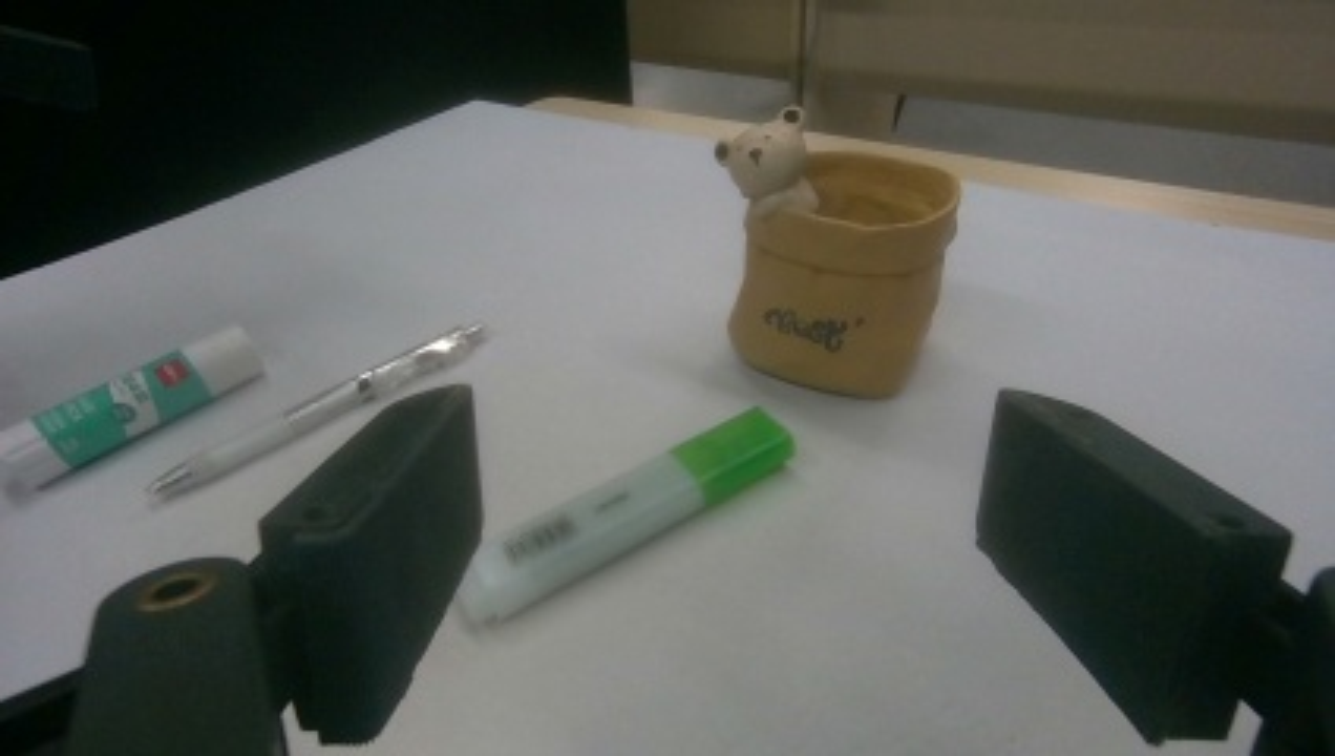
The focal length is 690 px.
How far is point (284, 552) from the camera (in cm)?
6.3
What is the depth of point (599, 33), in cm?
138.1
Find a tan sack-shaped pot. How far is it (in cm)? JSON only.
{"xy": [848, 272], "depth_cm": 24.0}
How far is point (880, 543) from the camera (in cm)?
22.2
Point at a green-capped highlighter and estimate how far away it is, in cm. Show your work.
Pixel: (628, 511)
Opposite edges: (608, 486), (638, 545)
Size in pixels = √((638 − 608)² + (545 − 486)²) = 66 px
Real size ≈ 2.1 cm
Depth = focal length × real size / size in pixels = 690 × 2.1 / 66 = 22.0 cm
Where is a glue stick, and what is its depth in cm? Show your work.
Pixel: (127, 404)
Opposite edges: (111, 383), (138, 437)
Size in pixels = √((138 − 111)² + (437 − 383)²) = 60 px
Real size ≈ 2.4 cm
Depth = focal length × real size / size in pixels = 690 × 2.4 / 60 = 27.6 cm
